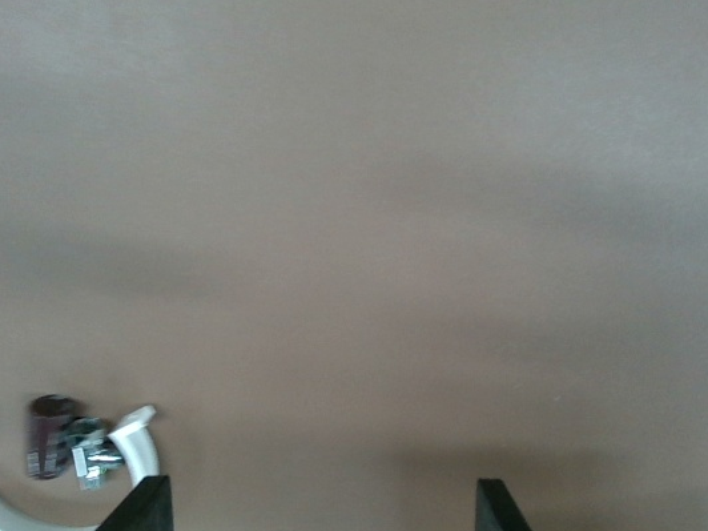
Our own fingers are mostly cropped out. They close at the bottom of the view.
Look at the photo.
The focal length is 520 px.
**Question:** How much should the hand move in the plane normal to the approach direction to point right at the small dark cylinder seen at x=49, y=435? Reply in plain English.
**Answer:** Move 22.2 cm to the left and 5.1 cm down.

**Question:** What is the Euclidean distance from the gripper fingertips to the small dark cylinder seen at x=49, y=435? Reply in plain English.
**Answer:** Something like 31.6 cm.

